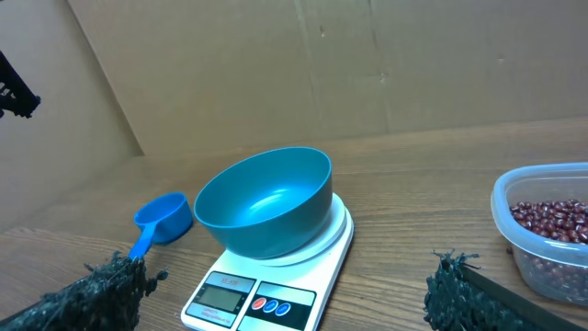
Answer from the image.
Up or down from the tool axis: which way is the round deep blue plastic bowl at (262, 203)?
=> down
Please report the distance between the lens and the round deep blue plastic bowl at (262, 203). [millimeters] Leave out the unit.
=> 421
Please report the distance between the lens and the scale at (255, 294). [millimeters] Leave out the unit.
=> 312
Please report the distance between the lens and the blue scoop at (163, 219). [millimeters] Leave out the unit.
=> 460
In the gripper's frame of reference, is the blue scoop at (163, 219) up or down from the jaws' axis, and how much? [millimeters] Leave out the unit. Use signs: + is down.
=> 198
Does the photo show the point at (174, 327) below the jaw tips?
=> yes
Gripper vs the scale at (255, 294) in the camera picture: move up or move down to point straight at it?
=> down
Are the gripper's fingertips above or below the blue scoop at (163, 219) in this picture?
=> below
